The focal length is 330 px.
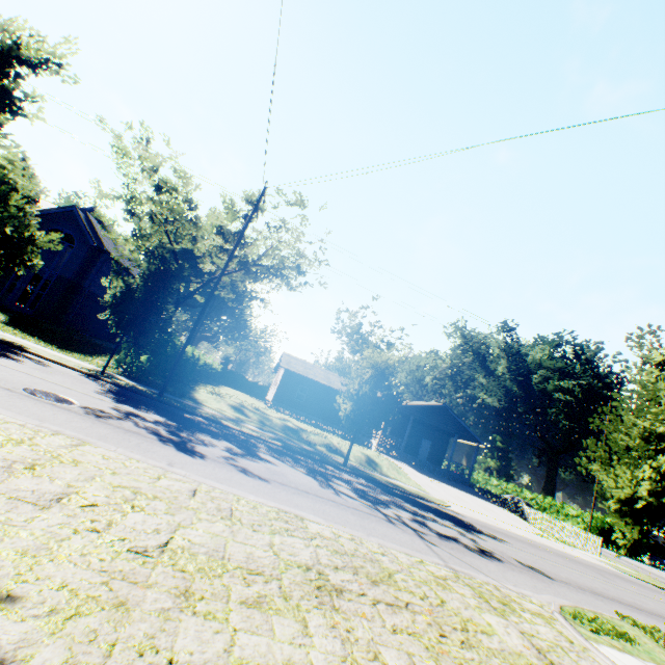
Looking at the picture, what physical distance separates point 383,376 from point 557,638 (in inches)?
472

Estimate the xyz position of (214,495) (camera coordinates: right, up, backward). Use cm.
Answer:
(-204, -281, -574)

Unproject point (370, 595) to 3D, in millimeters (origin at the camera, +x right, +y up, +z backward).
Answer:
(498, -3457, -4363)

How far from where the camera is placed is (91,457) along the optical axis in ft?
17.3

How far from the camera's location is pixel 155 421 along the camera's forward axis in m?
9.99

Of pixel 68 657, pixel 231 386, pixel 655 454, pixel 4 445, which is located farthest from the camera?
pixel 231 386

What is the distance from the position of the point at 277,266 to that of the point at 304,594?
24.5 m

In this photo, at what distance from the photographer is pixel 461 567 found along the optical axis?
24.1 ft

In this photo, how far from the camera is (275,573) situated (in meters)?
4.01

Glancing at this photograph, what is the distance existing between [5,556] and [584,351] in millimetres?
92664

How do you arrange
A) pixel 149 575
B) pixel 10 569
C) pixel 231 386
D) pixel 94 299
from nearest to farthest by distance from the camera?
pixel 10 569, pixel 149 575, pixel 94 299, pixel 231 386

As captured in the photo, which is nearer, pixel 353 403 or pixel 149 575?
pixel 149 575

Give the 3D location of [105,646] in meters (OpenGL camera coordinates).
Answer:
(-1.42, -1.96, -2.08)

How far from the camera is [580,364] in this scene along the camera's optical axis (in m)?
67.6

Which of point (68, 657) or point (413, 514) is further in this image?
point (413, 514)

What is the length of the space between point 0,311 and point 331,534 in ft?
90.6

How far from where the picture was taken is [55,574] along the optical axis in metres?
2.59

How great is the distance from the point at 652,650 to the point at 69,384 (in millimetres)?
15662

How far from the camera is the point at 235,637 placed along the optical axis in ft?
8.66

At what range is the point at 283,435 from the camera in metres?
20.1

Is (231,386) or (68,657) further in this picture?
(231,386)

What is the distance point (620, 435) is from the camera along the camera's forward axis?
8359 mm

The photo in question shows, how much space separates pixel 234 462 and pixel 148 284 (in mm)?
9856
